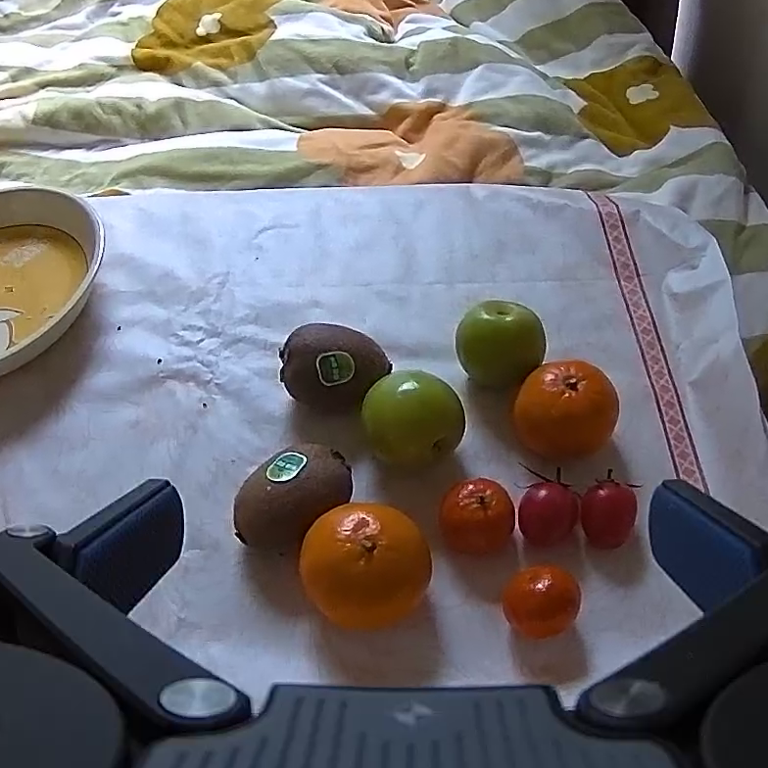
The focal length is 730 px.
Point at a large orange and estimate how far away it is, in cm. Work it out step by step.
Location: (363, 566)
Edge pixels: (299, 566), (431, 566)
Size in the image = 431 - 299 = 132 px
Real size: about 6.1 cm
Depth = focal length * real size / size in the image = 730 * 6.1 / 132 = 33.7 cm
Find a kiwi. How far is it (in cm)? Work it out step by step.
Location: (331, 367)
Edge pixels: (297, 400), (359, 332)
Size in the image = sqrt((359 - 297)^2 + (400 - 332)^2) = 92 px
Real size: about 5.3 cm
Depth = focal length * real size / size in the image = 730 * 5.3 / 92 = 42.1 cm
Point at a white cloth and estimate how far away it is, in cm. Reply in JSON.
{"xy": [163, 380], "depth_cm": 44.4}
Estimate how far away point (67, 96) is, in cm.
99.7
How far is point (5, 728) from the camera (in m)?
0.047
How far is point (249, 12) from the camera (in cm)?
109.5
